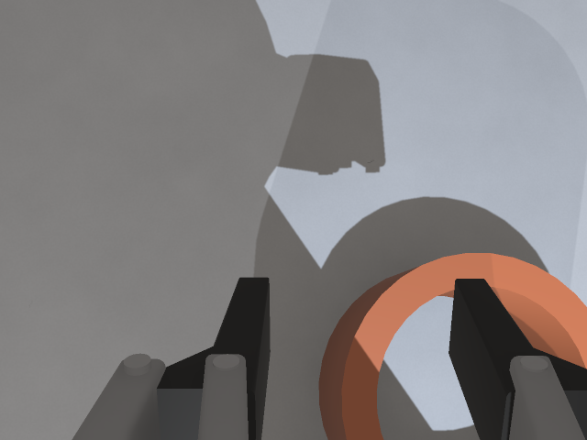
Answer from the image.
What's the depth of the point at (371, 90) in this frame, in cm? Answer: Around 29.5 cm.
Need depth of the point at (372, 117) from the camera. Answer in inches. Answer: Somewhere near 11.5 in.
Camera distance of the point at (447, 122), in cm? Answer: It's roughly 29.7 cm from the lens.
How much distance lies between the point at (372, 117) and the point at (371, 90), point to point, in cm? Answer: Approximately 1.2 cm.
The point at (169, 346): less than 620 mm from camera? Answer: yes
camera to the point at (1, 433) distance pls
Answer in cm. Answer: Roughly 25.4 cm from the viewpoint.
